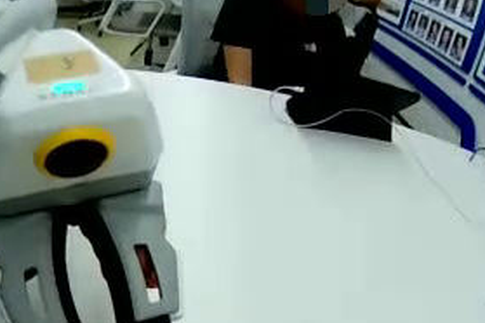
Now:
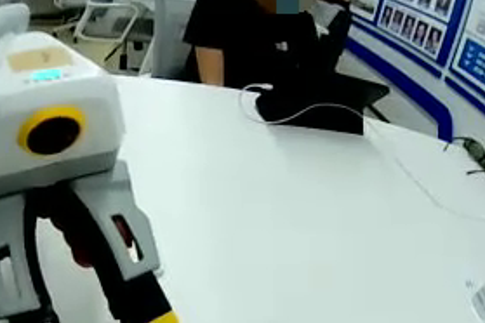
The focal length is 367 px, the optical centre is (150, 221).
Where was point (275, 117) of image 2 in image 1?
[305, 120]
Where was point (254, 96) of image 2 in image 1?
[285, 98]
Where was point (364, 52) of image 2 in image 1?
[389, 56]
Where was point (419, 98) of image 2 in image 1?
[443, 104]
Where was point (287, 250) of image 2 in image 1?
[317, 259]
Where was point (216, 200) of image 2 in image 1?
[246, 204]
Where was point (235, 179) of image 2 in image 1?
[265, 183]
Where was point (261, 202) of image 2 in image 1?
[291, 208]
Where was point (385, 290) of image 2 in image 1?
[410, 303]
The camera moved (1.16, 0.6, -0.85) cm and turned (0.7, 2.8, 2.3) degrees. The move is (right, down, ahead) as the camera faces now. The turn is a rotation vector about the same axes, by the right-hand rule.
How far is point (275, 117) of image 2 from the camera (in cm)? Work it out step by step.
Same point in image 1: (305, 120)
Lens distortion: too large to triangulate
Estimated depth ≈ 58.8 cm
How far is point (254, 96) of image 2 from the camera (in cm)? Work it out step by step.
Same point in image 1: (285, 98)
Lens distortion: too large to triangulate
Estimated depth ≈ 67.4 cm
